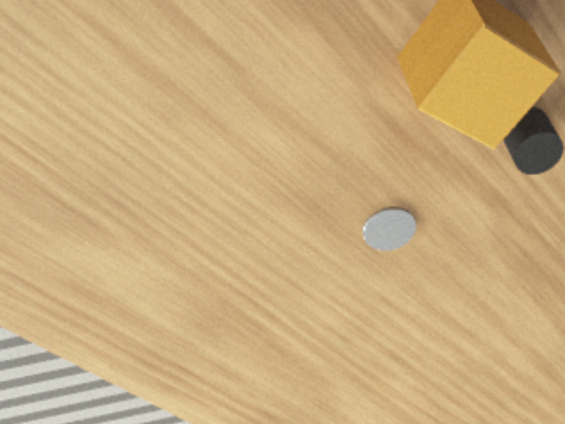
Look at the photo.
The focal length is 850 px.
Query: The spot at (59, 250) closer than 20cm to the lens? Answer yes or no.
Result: no
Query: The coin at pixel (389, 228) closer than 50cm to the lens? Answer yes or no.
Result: yes
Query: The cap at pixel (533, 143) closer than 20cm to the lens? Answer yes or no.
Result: no
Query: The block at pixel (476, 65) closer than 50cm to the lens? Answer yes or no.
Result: yes
